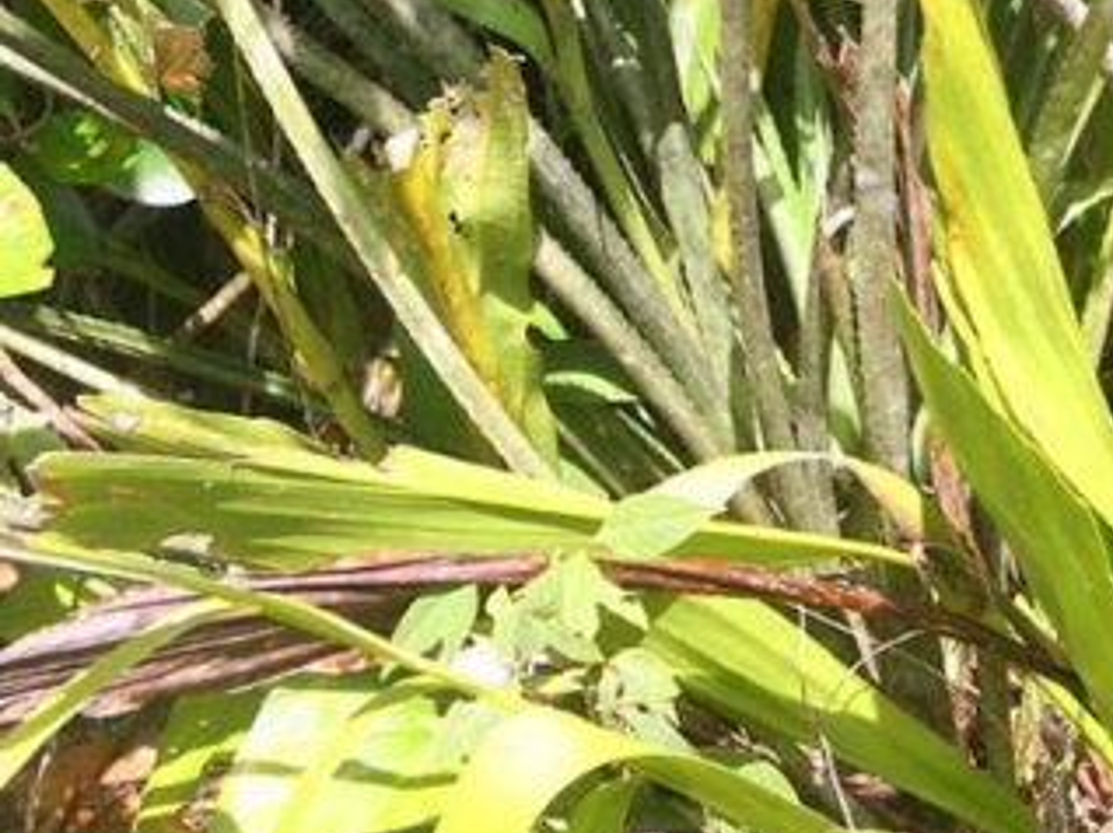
the broad green leaf at (351, 502) distance from viewpoint: 1.61 metres.
